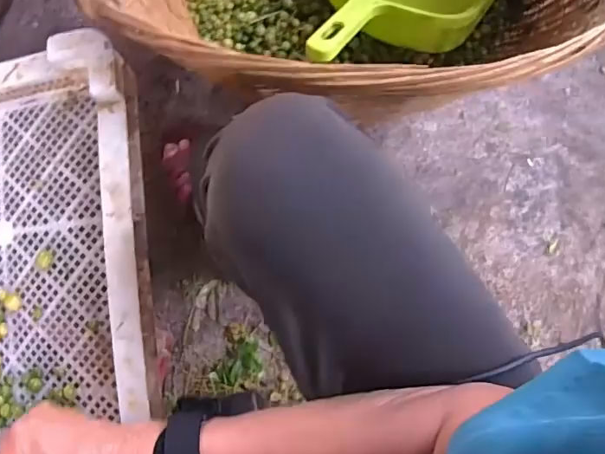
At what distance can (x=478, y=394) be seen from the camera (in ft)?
0.917

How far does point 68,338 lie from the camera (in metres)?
0.424

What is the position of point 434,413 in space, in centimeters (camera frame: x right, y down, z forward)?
(7.6, 10.2, 27.8)

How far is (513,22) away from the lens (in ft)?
2.044

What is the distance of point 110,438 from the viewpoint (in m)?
0.306

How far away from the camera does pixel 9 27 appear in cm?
78.7

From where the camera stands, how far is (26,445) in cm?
30.1

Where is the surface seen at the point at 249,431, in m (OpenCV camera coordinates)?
(-0.028, 0.121, 0.299)

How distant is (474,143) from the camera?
2.434 feet

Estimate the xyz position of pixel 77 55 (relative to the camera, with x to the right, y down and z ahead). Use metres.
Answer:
(-0.178, -0.140, 0.386)

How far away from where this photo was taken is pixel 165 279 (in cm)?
74.6

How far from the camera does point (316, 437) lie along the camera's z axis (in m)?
0.289

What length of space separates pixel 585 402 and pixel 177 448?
22.5cm
